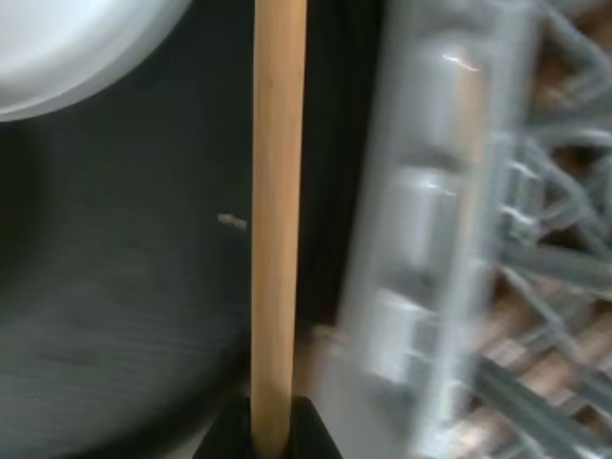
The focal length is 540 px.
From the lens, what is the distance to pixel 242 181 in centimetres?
22.8

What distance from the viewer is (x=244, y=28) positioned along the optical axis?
0.728 feet

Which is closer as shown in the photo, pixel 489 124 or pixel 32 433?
pixel 489 124

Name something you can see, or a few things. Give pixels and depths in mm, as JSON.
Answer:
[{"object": "wooden chopsticks", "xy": [280, 180], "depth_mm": 78}]

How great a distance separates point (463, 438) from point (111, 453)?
15.7 centimetres

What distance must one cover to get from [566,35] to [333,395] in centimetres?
17.9

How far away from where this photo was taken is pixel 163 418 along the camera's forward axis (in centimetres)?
23.0

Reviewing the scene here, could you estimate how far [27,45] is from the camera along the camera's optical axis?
0.209m

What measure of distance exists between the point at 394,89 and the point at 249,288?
0.101 meters

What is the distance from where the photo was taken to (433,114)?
17.7 centimetres

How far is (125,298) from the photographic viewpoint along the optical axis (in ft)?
0.739

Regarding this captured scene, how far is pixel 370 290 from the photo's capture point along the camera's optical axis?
0.640 feet

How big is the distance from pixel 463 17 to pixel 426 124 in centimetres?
3.4

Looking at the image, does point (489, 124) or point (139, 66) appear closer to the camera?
point (489, 124)

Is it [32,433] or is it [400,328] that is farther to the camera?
[32,433]

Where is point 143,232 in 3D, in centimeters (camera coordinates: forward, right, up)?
(22.4, -6.9, -0.1)

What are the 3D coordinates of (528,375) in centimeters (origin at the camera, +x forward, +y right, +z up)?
(25.3, 10.2, -6.7)

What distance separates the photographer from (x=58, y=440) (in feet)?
0.742
